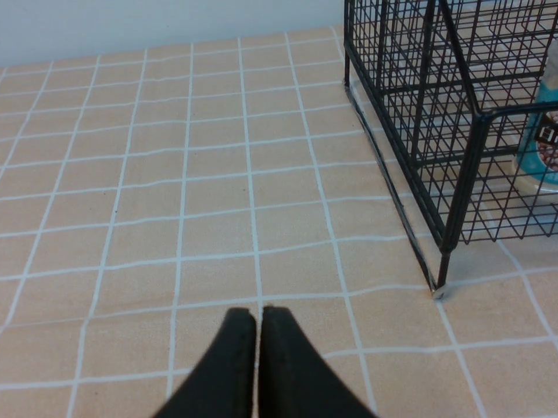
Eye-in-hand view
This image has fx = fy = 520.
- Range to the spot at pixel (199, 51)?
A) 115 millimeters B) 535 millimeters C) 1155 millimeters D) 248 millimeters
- B
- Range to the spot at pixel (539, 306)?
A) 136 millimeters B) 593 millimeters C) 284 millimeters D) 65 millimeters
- C
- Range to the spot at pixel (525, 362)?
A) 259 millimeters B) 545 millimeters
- A
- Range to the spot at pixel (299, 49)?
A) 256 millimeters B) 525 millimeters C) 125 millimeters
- B
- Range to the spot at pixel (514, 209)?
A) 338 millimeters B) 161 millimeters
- A
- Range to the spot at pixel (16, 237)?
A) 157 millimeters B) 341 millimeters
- B
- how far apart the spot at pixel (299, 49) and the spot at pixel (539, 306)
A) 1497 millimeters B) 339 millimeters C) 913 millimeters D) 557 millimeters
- B
